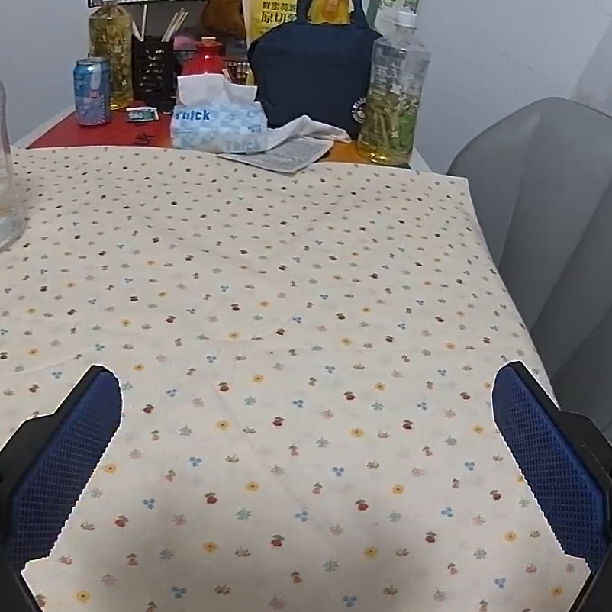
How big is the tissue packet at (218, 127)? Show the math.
Actual size ≈ 13.7 cm
Edges: (170, 127), (266, 127)
Size in pixels = 266 - 170 = 96 px
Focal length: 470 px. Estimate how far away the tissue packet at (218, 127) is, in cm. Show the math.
Depth = focal length · actual size / size in pixels = 470 · 13.7 / 96 = 67.1 cm
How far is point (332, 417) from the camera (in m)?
0.31
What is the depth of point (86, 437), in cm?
9.0
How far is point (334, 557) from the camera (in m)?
0.22
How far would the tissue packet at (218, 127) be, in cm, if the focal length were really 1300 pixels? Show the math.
Depth = focal length · actual size / size in pixels = 1300 · 13.7 / 96 = 185.5 cm
